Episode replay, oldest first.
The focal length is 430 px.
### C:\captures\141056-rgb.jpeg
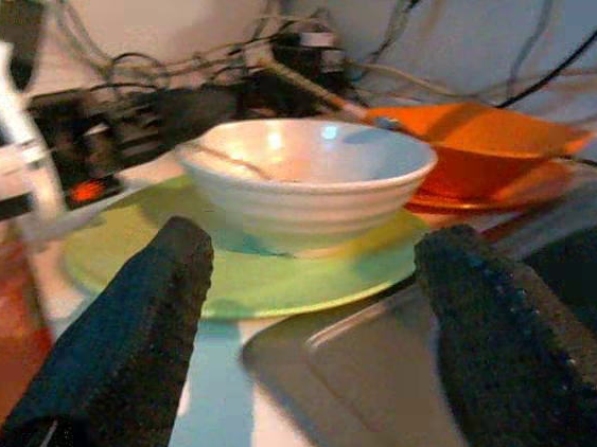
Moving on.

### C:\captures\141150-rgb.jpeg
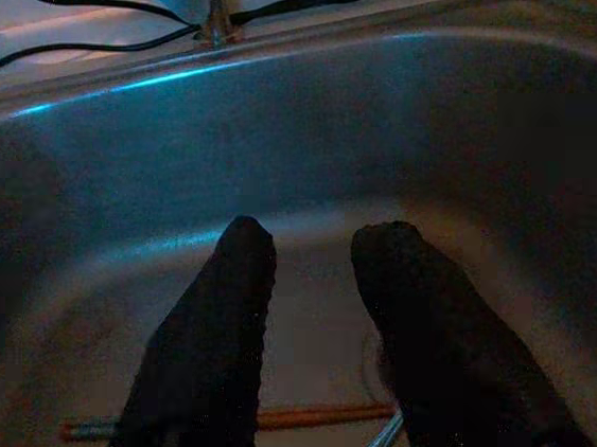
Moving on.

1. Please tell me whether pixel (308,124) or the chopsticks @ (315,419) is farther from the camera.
pixel (308,124)
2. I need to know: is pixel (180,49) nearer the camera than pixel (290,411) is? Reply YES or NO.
NO
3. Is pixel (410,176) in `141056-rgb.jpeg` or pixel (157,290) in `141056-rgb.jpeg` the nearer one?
pixel (157,290) in `141056-rgb.jpeg`
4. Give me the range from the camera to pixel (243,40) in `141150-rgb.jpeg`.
about 32.7 centimeters
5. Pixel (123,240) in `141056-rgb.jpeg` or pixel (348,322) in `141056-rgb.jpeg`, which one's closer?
pixel (348,322) in `141056-rgb.jpeg`
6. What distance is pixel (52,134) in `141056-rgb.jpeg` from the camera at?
about 21.2 centimeters
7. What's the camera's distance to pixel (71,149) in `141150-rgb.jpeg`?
about 32.3 centimeters
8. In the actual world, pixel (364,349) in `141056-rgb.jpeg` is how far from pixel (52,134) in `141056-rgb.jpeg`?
about 19.0 centimeters
